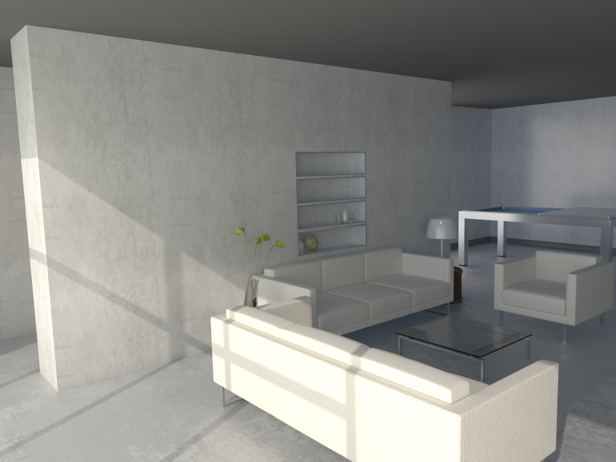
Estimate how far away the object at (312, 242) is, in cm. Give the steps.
Edges: (311, 233), (311, 252)
Physical size ≈ 18.2 cm
Apparent size = 252 - 233 = 19 px
Focal length ≈ 530 px
Depth = focal length * physical size / apparent size = 530 * 18.2 / 19 = 507.7 cm
